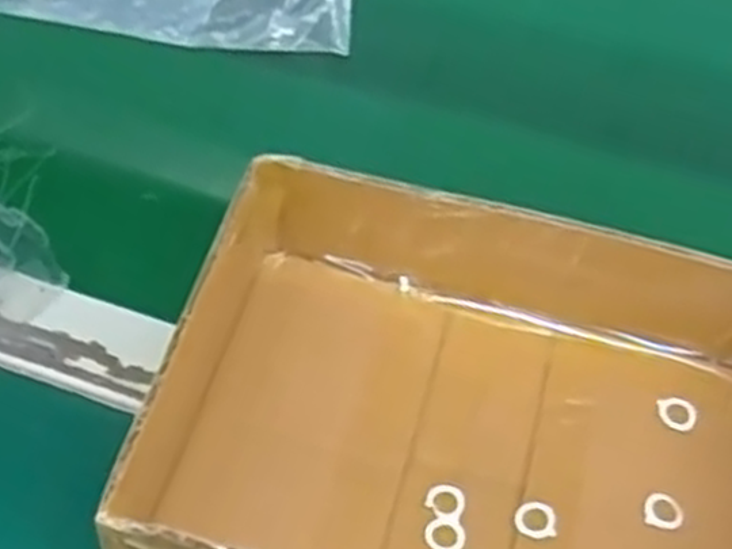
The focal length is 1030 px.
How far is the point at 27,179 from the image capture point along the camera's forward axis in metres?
0.40

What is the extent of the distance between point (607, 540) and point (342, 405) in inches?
3.98

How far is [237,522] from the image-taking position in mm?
340

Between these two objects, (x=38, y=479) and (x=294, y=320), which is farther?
(x=294, y=320)

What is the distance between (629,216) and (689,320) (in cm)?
14.9

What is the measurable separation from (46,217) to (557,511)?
224 millimetres

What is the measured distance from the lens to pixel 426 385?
38.6cm

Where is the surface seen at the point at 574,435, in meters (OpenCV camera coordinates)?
(0.074, 0.058, 0.377)

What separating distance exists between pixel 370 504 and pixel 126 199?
0.569 ft

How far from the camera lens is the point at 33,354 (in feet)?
1.27

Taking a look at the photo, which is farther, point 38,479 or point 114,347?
point 114,347

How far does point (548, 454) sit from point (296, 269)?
4.76 inches

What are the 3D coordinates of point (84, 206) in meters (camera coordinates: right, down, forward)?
(-0.117, -0.028, 0.420)

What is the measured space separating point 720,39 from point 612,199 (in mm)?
113

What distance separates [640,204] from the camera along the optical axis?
52.8 cm

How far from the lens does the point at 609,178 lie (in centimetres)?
53.5

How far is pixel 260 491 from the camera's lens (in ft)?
1.15

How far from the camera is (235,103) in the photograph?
513 millimetres

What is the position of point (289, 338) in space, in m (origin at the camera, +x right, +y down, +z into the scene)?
(-0.030, 0.025, 0.393)

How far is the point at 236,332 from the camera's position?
39.1 cm
